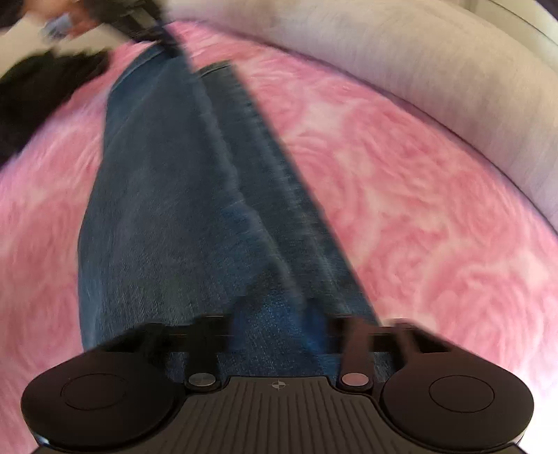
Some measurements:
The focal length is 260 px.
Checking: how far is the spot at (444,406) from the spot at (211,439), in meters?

0.054 meters

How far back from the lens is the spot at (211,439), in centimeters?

4.1 centimeters

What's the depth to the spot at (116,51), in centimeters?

38.8 centimeters

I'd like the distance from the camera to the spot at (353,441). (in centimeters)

4.1 centimeters

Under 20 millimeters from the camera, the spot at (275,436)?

nope

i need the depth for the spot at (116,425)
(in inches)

1.5 inches

